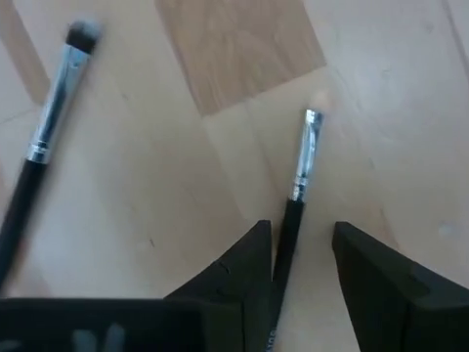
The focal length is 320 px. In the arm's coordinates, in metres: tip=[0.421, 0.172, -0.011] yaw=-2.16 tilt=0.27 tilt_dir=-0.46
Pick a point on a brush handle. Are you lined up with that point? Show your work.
Brush handle: at (297, 186)
Where the gripper would land: (304, 232)
Offset right in the picture ~ -0.002 m
Offset up in the picture ~ 0.016 m
Picture right, in the arm's axes = (cos(yaw), sin(yaw)) = (cos(-2.16), sin(-2.16)) = (-0.556, -0.831)
Picture up, in the arm's axes = (-sin(yaw), cos(yaw)) = (0.831, -0.556)
Move = offset right * picture right + offset up * picture up = -0.002 * (-0.556, -0.831) + 0.016 * (0.831, -0.556) = (0.014, -0.007) m
Goal = tip + move = (0.421, 0.172) + (0.014, -0.007) = (0.435, 0.165) m
Distance to move = sqrt(0.014**2 + (-0.007)**2) = 0.016 m
Lined up (within 0.02 m)? 0.016 < 0.02, so yes
